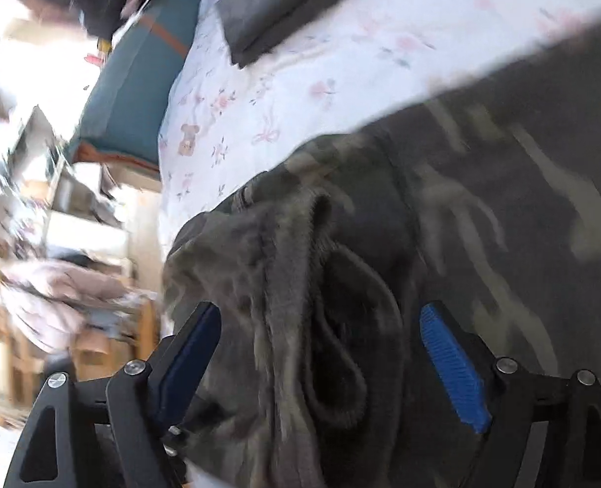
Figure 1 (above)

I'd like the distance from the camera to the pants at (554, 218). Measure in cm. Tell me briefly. Maybe 11.3 cm.
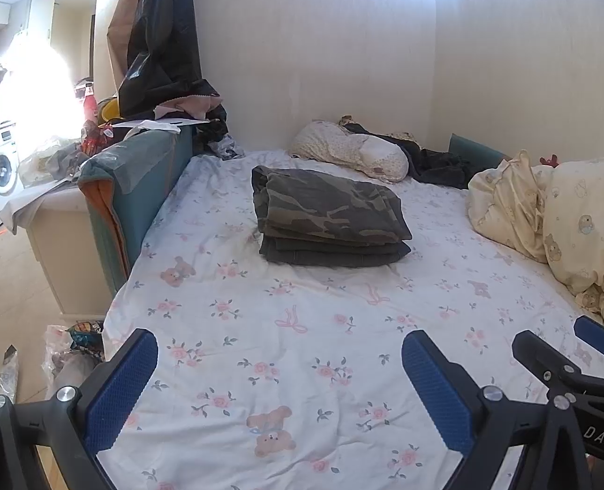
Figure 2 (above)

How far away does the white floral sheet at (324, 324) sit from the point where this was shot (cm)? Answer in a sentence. Its depth is about 40.8 cm.
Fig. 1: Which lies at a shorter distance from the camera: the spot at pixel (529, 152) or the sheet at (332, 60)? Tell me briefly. Looks like the spot at pixel (529, 152).
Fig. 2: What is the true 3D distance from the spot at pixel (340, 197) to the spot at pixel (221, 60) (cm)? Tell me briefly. 118.9 cm or so.
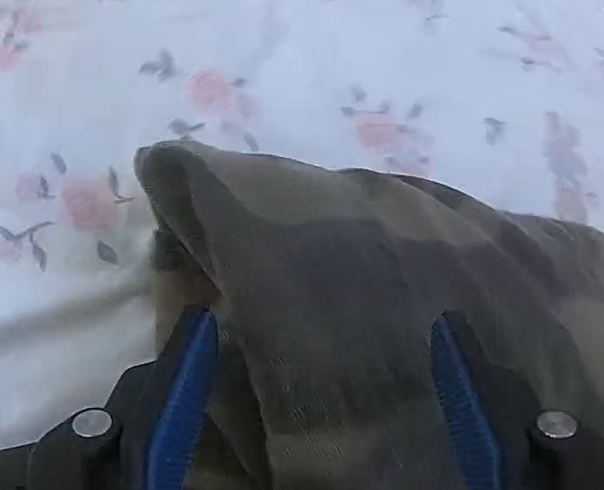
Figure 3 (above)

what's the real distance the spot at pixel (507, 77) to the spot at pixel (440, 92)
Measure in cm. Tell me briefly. About 6.3 cm, straight-line.
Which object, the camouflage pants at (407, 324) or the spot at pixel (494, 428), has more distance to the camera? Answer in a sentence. The camouflage pants at (407, 324) are the more distant one.
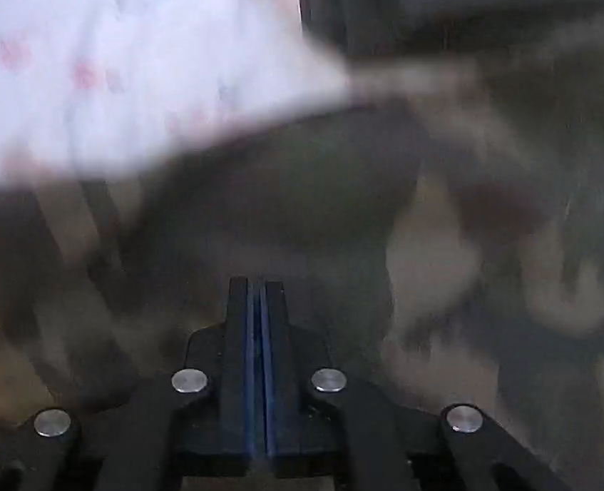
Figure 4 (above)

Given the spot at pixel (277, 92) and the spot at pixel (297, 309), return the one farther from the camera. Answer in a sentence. That would be the spot at pixel (277, 92).
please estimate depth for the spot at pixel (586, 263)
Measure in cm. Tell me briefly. Estimated at 17.3 cm.
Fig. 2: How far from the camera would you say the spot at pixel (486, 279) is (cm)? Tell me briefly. Around 54.1 cm.
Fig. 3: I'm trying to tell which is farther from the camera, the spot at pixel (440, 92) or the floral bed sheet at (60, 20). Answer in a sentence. That would be the spot at pixel (440, 92).
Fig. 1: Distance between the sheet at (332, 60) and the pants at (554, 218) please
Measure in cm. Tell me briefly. About 25.5 cm apart.
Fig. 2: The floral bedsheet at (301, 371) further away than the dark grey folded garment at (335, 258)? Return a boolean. False
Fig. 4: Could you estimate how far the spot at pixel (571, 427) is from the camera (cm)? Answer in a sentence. The spot at pixel (571, 427) sits about 14.5 cm away.
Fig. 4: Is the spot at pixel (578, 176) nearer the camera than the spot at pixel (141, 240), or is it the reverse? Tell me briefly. The spot at pixel (141, 240), by the look of it.
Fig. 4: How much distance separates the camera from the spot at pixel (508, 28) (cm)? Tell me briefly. 18.3 cm, roughly.
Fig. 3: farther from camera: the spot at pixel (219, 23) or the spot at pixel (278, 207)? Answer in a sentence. It's the spot at pixel (219, 23).
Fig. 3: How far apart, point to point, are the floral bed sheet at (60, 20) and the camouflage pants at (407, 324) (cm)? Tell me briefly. 16.6 cm or so.
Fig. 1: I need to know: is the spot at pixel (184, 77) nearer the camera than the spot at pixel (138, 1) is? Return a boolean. True
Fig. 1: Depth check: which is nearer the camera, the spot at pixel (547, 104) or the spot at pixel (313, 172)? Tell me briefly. The spot at pixel (547, 104), it seems.
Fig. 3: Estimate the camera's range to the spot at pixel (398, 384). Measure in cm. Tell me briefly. 13.5 cm from the camera.
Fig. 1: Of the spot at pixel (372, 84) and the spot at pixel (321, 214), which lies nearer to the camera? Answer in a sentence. That would be the spot at pixel (321, 214).
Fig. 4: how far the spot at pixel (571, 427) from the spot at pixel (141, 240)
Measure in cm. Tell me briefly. Close to 18.6 cm.
